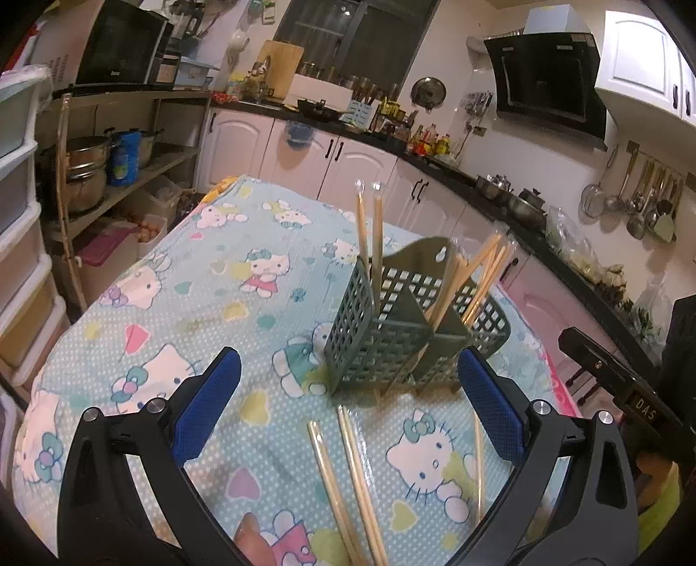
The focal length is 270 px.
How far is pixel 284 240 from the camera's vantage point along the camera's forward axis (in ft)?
1.530

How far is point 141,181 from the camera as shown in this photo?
2.527ft

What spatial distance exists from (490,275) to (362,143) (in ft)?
4.907

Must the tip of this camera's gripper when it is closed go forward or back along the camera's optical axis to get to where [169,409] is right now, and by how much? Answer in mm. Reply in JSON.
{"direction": "back", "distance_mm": 72}

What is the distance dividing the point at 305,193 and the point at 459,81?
1.714 m

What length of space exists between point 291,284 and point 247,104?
4.762ft

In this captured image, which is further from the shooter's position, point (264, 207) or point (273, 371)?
point (264, 207)

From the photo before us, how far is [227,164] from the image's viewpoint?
1.457 m

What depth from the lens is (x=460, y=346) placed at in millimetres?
248

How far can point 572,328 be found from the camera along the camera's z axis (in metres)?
0.137

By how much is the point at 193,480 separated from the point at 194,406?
0.148 m

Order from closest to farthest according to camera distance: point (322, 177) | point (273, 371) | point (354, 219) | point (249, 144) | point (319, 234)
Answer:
point (273, 371)
point (319, 234)
point (354, 219)
point (249, 144)
point (322, 177)

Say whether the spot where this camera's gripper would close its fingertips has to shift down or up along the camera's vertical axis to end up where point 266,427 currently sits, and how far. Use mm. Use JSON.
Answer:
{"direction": "down", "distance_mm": 95}

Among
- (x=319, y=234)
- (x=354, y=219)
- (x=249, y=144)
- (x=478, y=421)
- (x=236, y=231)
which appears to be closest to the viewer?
(x=478, y=421)

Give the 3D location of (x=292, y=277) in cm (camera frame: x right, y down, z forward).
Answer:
(-8.0, 0.0, 38.8)

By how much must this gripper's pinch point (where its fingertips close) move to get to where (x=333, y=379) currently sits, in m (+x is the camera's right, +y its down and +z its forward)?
(-0.013, 0.067, 0.125)

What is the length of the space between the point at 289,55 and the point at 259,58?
233 millimetres

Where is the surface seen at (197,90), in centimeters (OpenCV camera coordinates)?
(-84.3, -105.1, 106.0)

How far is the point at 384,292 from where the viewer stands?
281mm

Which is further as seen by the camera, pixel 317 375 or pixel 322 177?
pixel 322 177

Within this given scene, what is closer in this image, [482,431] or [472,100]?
[482,431]

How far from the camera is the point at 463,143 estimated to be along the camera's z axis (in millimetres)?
1788

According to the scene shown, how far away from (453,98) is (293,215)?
7.075 ft

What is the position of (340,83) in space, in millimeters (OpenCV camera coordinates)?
(-53, -1548, 1743)

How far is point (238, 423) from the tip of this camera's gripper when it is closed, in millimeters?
143

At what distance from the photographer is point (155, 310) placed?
0.796 ft

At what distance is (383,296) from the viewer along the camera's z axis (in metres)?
0.285
